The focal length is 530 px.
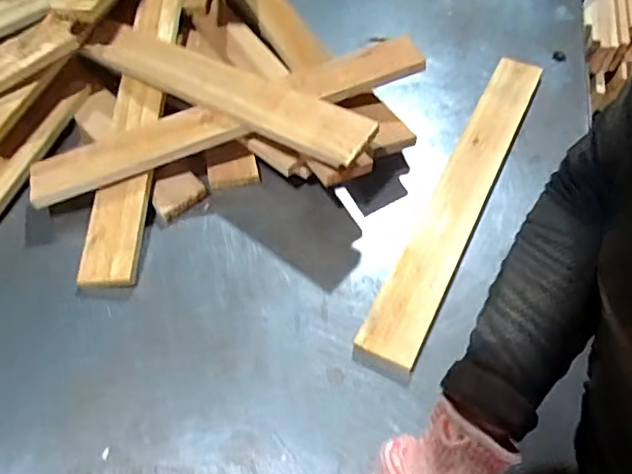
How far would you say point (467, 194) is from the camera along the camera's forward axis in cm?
61.0

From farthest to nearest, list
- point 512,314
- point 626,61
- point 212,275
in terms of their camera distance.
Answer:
point 626,61 > point 212,275 > point 512,314

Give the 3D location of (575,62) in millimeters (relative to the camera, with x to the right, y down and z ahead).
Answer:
(364, -246, 742)

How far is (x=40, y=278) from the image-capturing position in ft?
1.900

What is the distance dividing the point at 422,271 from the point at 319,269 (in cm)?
10.9

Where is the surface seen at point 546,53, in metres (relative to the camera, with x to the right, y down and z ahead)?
(0.332, -0.264, 0.763)

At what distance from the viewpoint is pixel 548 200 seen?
356 mm

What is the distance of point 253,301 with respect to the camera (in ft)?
1.820

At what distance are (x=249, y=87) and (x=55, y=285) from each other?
30.5 cm

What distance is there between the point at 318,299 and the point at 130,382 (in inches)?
7.85

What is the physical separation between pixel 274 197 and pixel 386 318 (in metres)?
0.206

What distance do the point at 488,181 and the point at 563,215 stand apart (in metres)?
0.289

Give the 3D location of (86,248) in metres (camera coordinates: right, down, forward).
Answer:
(-0.247, 0.012, 0.569)

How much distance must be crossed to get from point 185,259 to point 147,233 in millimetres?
56

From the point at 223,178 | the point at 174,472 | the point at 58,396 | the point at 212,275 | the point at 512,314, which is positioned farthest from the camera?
the point at 223,178

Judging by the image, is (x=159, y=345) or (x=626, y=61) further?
(x=626, y=61)

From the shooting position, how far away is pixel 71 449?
1.535 ft

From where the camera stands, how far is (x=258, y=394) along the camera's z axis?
0.493 m

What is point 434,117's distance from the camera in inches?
27.54

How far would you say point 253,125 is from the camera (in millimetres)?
590

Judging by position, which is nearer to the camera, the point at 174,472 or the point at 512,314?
the point at 512,314

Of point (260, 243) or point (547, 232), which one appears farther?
point (260, 243)

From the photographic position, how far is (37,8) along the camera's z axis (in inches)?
28.24
